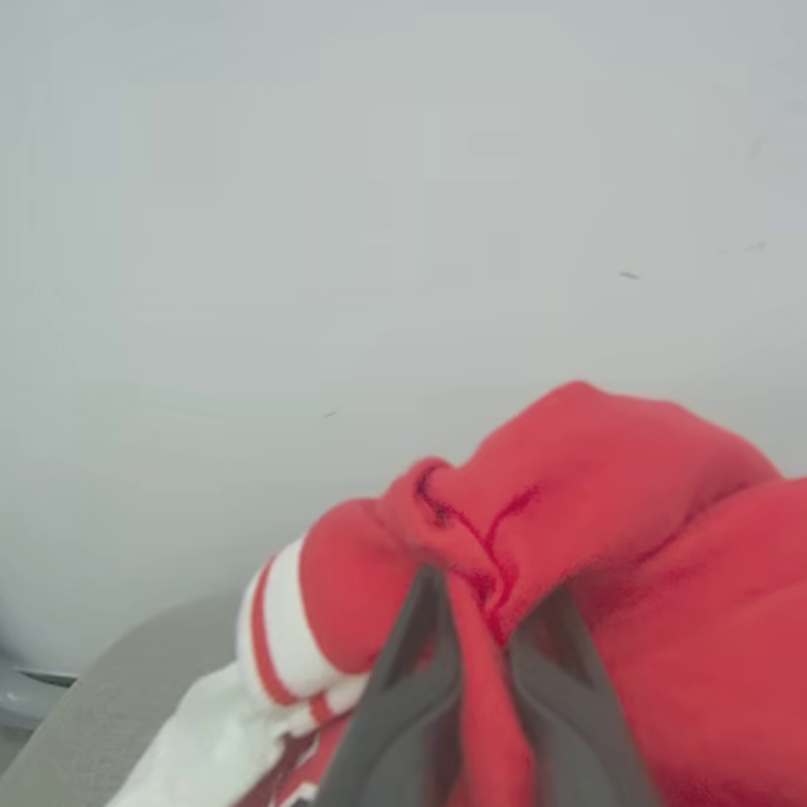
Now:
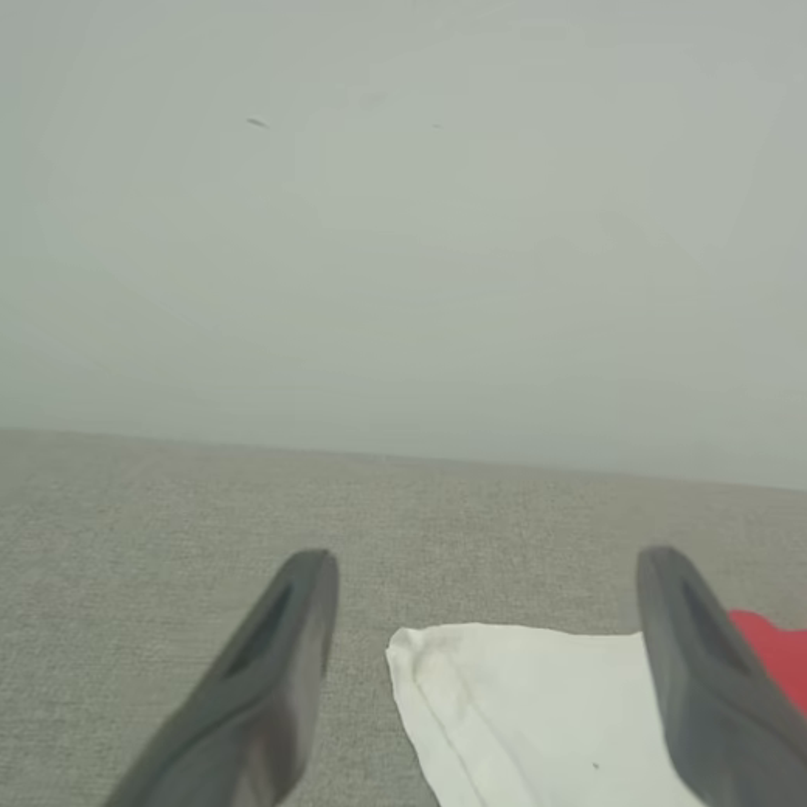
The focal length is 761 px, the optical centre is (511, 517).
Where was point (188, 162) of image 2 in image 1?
[581, 310]
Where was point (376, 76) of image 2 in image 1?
[799, 219]
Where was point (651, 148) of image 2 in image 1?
out of view
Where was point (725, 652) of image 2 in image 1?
on the gripper
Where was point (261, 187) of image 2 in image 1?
[653, 332]
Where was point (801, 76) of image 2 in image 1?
out of view
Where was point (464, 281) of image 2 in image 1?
out of view
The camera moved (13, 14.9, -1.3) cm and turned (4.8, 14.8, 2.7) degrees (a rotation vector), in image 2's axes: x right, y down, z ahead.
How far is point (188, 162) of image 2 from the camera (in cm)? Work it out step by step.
Match in image 1: (581, 310)
Lens distortion: small
With the camera's turn undone = (581, 310) rotated by (-4.8, -14.8, -2.7) degrees = (375, 377)
Shift in y = 377 - 162 = 215 px
Pixels from centre = 377 - 517 = -140 px
Depth = (focal length * move down - pixels from centre * move ahead) / shift = (761 * 14.9 - (-140) * (-1.3)) / 215 = (11338.9 - 182) / 215 = 11156.9 / 215 = 51.9 cm
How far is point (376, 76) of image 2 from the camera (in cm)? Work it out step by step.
Match in image 1: (799, 219)
Lens distortion: small
With the camera's turn undone = (799, 219) rotated by (-4.8, -14.8, -2.7) degrees = (574, 298)
Shift in y = 298 - 76 = 222 px
Pixels from centre = 298 - 517 = -219 px
Depth = (focal length * move down - pixels from centre * move ahead) / shift = (761 * 14.9 - (-219) * (-1.3)) / 222 = (11338.9 - 284.7) / 222 = 11054.2 / 222 = 49.8 cm
